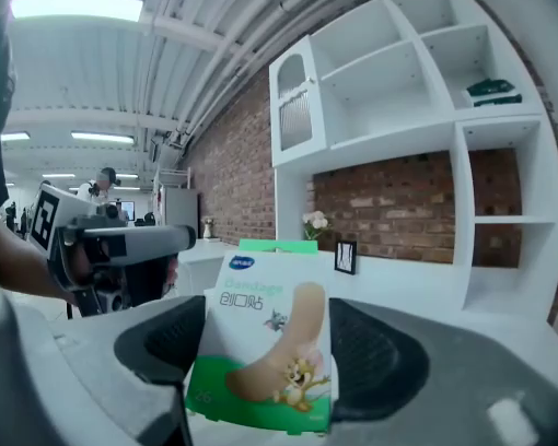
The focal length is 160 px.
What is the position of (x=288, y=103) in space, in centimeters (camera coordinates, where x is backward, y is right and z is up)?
(-69.7, 5.3, 58.1)

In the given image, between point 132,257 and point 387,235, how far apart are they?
88.3 cm

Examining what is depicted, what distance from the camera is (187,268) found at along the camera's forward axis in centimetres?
105.2

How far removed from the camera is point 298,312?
85 mm

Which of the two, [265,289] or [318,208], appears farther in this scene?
[318,208]

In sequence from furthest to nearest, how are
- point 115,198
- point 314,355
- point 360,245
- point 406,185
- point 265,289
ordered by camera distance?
point 115,198 → point 360,245 → point 406,185 → point 265,289 → point 314,355

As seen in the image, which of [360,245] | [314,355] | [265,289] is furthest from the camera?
[360,245]

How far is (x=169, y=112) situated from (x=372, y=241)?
11.904 feet

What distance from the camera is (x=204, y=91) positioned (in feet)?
5.365

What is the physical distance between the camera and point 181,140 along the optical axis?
9.101 feet

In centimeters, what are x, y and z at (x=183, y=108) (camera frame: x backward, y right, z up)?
(-231.2, -169.1, 205.0)

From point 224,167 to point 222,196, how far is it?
0.362m

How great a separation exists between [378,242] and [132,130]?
15.396 ft

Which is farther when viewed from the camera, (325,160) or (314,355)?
(325,160)

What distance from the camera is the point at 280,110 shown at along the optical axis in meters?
0.737

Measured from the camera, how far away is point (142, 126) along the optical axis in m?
2.221

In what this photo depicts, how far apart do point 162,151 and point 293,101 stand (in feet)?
13.469

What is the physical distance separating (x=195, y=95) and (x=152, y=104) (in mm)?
1322

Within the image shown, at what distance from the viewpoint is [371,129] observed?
66.2cm

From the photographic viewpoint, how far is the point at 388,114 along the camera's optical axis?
59.1cm

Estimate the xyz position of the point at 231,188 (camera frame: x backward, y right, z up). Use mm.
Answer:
(-1815, -542, 394)

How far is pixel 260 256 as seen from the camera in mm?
104

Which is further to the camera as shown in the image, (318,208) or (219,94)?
(219,94)
